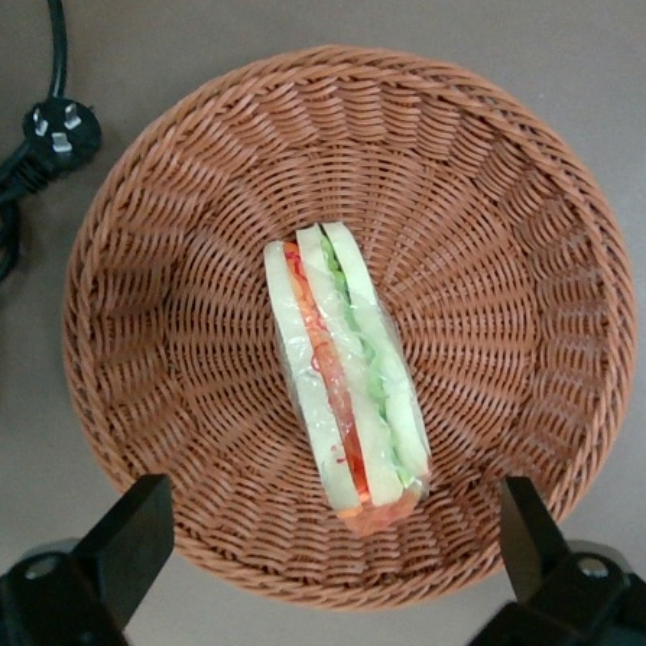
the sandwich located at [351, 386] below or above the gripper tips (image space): above
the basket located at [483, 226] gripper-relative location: right: 7.0 centimeters / up: 7.1 centimeters / forward: 16.5 centimeters
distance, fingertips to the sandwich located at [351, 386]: 8.1 centimeters
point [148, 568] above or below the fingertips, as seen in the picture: below
